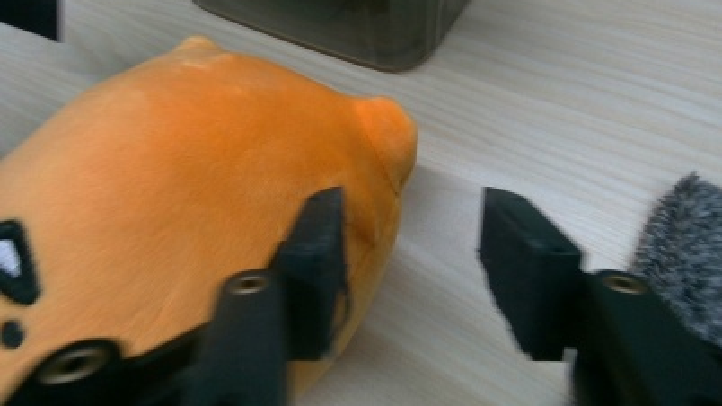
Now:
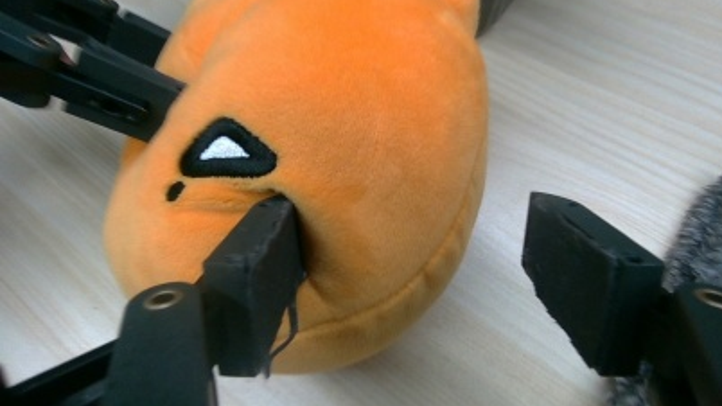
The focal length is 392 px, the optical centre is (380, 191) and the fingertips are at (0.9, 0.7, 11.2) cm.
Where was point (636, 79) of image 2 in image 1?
[583, 89]
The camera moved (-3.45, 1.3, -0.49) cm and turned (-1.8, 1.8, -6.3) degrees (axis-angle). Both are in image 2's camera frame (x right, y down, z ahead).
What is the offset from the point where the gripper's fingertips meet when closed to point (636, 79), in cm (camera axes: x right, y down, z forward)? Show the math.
Same point in image 1: (583, 89)
Lens distortion: small
Without the rotation = (583, 89) rotated by (1.8, -1.8, 6.3) degrees = (580, 100)
Parallax in x = 580 - 636 = -56 px
Pixels from centre = 580 - 380 = 200 px
Depth = (focal length * move right - pixels from centre * move ahead) / parallax = (392 * (-3.45) - 200 * (-0.49)) / (-56) = (-1352.4 - (-98)) / (-56) = -1254.4 / (-56) = 22.4 cm
Right of the camera ≈ 14.9 cm
Down from the camera ≈ -6.4 cm
Offset = (right, down, depth) - fingertips = (14.9, -6.4, 22.4) - (0.9, 0.7, 11.2) = (14.0, -7.1, 11.2) cm
If I closed now, would that point be between the fingertips? no
